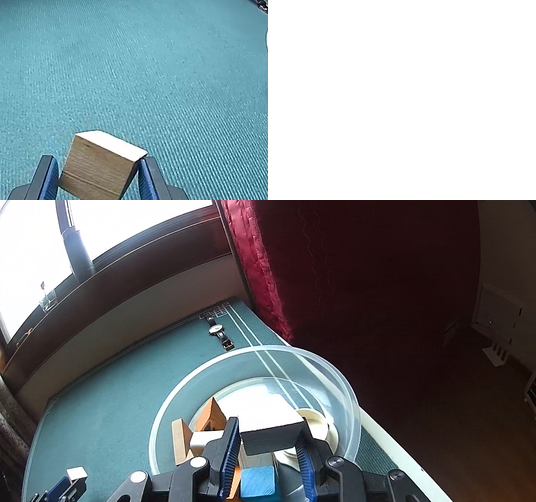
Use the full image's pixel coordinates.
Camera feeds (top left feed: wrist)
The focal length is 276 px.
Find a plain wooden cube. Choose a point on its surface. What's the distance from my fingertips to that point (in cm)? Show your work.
Where the fingertips would meet: at (95, 162), depth ≈ 13.1 cm
Plain wooden cube: at (100, 173), depth ≈ 11.5 cm
Ahead = object depth - fingertip depth = 11.5 - 13.1 = -1.6 cm
Right of the fingertips ≈ 0.2 cm
Down from the fingertips ≈ 0.1 cm
Distance = √(ahead² + right² + down²) = √((-1.6)² + 0.2² + 0.1²) = 1.6 cm
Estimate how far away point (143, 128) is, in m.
0.188
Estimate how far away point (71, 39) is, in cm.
26.8
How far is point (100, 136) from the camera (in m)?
0.124
